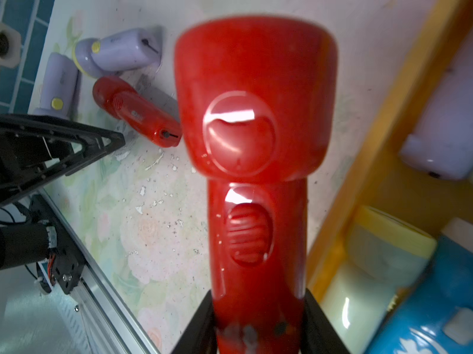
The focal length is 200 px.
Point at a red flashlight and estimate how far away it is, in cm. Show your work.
Position in the image: (116, 96)
Edges: (95, 81), (178, 143)
Size in the image = √((178 − 95)² + (143 − 81)²) = 104 px
Real size ≈ 12.3 cm
Distance from the camera = focal length × real size ÷ size in the image = 200 × 12.3 ÷ 104 = 23.7 cm
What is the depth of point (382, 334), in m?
0.128
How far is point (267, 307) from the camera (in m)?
0.063
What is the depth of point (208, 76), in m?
0.052
